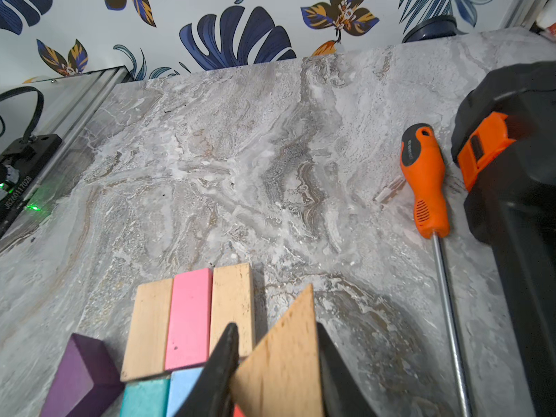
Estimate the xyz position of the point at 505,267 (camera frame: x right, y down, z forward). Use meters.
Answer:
(0.135, 0.033, 0.141)

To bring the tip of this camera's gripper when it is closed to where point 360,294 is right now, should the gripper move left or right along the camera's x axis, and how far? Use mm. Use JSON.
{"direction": "right", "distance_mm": 61}

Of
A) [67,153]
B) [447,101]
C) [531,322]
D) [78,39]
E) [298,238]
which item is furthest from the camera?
[78,39]

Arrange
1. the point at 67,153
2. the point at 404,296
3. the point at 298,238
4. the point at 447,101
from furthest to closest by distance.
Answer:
the point at 67,153, the point at 447,101, the point at 298,238, the point at 404,296

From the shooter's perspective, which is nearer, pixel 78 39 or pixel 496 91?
pixel 496 91

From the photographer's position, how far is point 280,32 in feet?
1.386

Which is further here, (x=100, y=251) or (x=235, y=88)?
(x=235, y=88)

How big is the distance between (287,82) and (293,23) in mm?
146

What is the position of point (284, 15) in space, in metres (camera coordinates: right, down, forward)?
(0.011, -0.317, 0.403)

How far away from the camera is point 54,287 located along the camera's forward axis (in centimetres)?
20.3

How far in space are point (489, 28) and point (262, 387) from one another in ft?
2.090

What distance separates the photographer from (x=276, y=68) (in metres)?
0.382

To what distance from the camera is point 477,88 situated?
0.195 meters

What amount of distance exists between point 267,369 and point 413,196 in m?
0.200

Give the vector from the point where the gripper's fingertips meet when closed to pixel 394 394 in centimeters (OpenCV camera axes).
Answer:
(6.9, 5.4, 4.4)

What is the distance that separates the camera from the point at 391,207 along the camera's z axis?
21.1 cm

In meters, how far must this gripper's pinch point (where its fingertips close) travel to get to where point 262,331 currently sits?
0.077

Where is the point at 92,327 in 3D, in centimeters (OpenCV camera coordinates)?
(-14.3, 8.6, 18.1)

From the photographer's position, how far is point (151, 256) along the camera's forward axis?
209 millimetres

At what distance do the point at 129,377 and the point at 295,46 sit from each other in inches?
19.67

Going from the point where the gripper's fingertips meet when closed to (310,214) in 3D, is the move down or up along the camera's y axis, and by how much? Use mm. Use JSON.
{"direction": "up", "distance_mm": 44}

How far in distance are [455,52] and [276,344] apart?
0.462 m

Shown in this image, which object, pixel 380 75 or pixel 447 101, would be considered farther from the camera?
pixel 380 75

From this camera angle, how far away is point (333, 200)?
22.2cm

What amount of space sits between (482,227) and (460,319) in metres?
0.064

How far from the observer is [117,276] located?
20.2cm

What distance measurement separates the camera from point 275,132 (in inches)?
11.33
